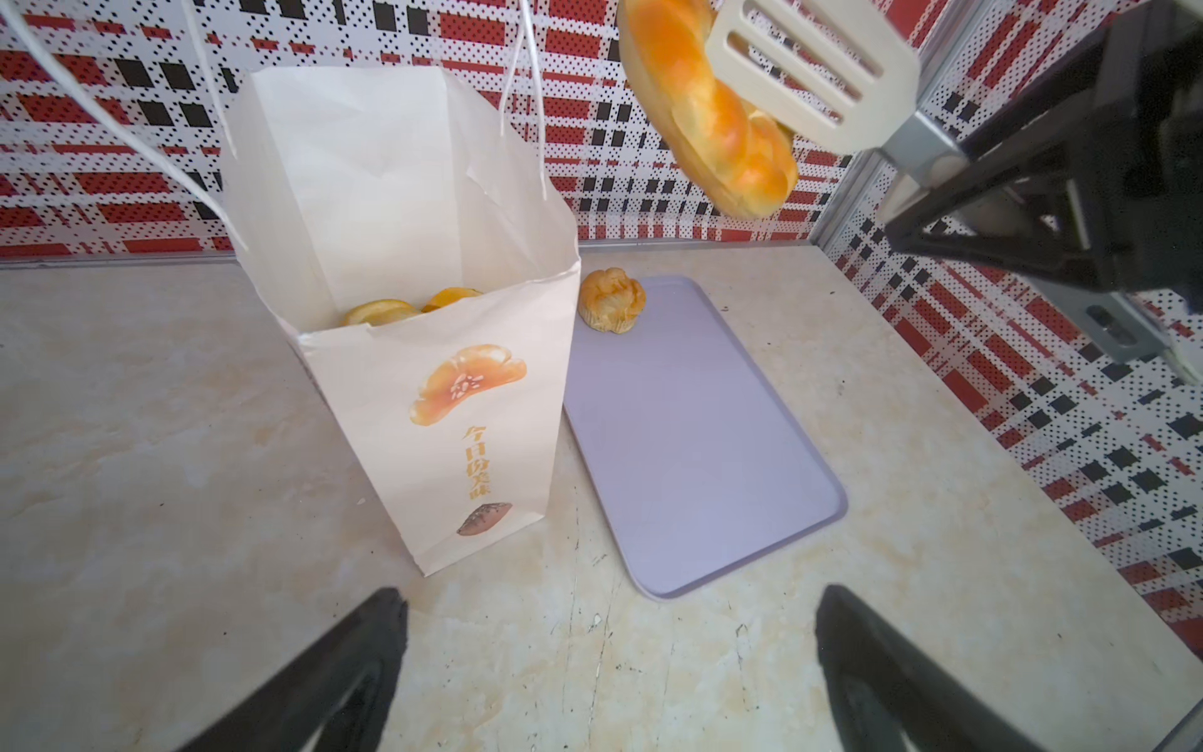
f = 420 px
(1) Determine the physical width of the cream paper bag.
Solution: 5.3 inches.
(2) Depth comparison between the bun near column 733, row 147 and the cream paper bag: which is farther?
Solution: The cream paper bag.
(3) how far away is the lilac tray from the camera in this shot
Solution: 17.6 inches.
